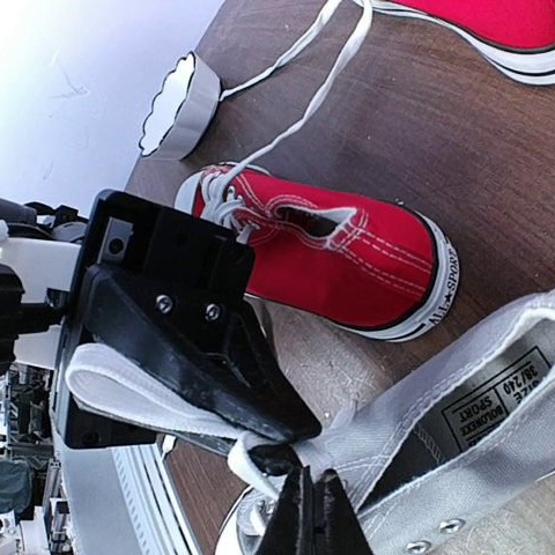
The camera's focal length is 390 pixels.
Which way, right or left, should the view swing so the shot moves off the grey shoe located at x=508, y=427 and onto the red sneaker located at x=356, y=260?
left
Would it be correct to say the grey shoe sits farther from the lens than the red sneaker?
no
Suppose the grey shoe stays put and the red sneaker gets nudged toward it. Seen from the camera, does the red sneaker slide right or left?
right
